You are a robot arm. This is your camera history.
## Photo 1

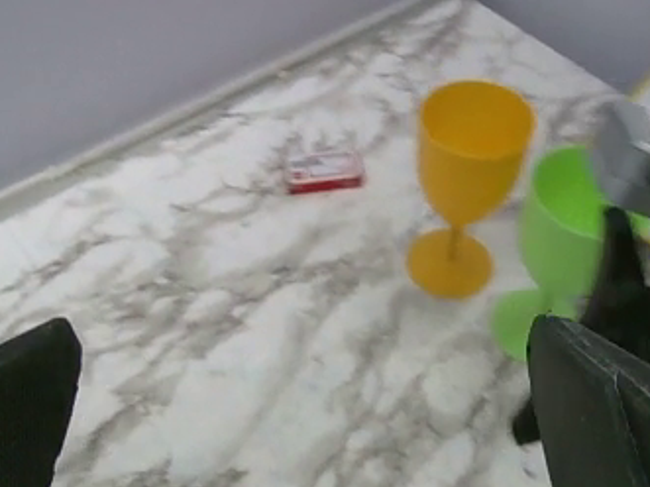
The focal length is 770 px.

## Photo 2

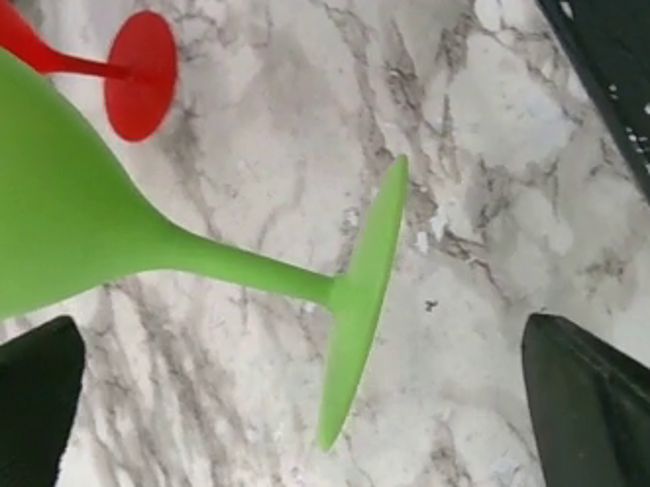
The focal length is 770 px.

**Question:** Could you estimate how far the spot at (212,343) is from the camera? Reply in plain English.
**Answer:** I'd estimate 390 mm.

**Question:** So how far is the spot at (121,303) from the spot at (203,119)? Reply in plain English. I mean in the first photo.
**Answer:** 232 mm

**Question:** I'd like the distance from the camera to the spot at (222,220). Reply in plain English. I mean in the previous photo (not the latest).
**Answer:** Roughly 692 mm from the viewpoint.

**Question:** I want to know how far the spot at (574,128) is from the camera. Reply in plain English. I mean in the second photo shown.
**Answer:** Around 258 mm.

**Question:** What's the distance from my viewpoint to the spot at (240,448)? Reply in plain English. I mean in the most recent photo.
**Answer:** Its depth is about 373 mm.

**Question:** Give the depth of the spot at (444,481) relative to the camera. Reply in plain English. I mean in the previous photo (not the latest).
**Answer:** I'd estimate 541 mm.

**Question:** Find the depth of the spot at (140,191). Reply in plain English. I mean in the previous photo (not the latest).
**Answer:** Somewhere near 713 mm.

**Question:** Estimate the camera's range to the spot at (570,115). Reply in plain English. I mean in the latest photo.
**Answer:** It's about 259 mm away.

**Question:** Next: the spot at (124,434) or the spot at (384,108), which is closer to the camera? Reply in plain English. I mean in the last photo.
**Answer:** I'd say the spot at (384,108).

